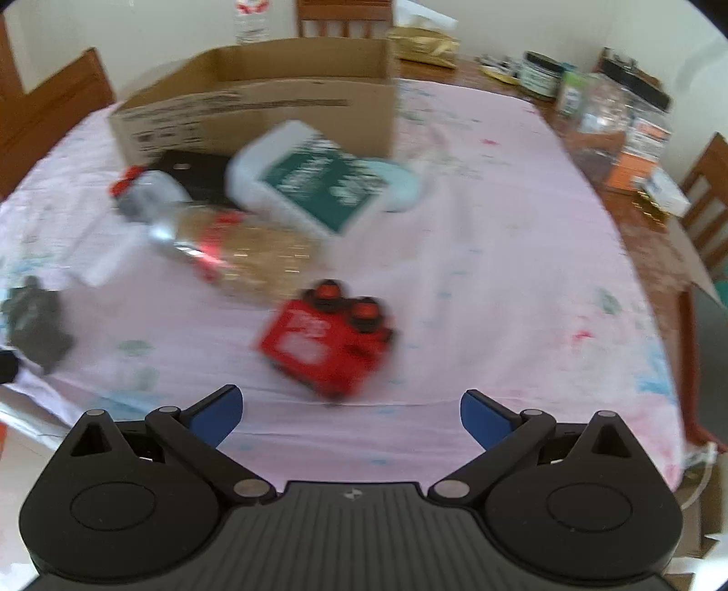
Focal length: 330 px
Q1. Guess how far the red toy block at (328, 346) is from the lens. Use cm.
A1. 14.6 cm, roughly.

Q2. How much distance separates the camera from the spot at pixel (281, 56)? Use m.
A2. That's 0.354 m.

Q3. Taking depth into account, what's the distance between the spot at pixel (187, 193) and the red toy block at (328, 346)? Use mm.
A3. 168 mm or so.

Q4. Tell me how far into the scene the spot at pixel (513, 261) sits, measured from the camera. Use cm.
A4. Close to 21.2 cm.

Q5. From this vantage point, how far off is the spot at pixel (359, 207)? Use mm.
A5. Somewhere near 177 mm.

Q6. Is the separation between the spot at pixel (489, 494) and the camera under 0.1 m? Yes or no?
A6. Yes

